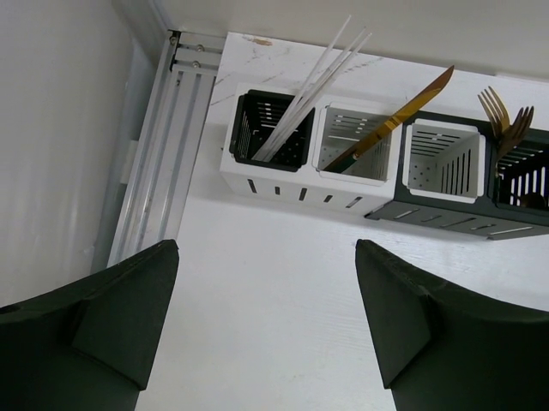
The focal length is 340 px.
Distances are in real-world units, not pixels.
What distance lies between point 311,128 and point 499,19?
0.287 m

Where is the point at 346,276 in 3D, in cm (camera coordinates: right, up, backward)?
(9.6, -9.2, -46.3)

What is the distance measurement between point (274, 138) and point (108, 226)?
12.66 inches

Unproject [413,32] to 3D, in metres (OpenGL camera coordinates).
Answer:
(0.191, 0.248, -0.463)

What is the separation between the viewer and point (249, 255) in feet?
1.542

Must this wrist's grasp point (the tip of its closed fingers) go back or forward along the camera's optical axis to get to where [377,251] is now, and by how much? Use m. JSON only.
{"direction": "back", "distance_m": 0.028}

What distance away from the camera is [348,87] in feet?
1.678

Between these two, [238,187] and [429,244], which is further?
[429,244]

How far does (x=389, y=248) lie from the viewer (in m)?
0.469

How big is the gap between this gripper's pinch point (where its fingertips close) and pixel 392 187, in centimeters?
24.3

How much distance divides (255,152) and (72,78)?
25.6 cm

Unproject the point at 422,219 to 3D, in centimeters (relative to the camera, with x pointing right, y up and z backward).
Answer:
(18.2, -1.2, -41.8)

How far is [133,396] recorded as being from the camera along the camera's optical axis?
10.6 centimetres

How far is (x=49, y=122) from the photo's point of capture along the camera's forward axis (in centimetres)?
39.8

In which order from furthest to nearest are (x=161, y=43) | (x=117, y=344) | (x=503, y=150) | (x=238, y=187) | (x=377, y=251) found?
1. (x=161, y=43)
2. (x=238, y=187)
3. (x=503, y=150)
4. (x=377, y=251)
5. (x=117, y=344)

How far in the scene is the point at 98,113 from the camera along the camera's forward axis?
50.4cm

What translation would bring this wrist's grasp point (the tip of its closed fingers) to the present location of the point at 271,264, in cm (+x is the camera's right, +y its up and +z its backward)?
(-0.2, -5.9, -31.8)

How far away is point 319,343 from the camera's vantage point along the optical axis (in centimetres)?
44.9

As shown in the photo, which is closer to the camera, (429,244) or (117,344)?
(117,344)

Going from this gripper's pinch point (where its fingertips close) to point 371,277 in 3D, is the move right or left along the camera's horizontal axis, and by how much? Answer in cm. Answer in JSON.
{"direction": "right", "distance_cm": 4.0}

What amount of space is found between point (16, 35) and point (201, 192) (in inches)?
10.32

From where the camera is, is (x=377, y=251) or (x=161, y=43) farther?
(x=161, y=43)

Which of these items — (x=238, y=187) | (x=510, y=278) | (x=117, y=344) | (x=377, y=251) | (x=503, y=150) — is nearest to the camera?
(x=117, y=344)

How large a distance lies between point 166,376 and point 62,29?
1.504 feet

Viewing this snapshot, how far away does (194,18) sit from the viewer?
51.5cm

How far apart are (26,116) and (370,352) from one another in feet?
1.641

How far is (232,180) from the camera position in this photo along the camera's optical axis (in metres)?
0.390
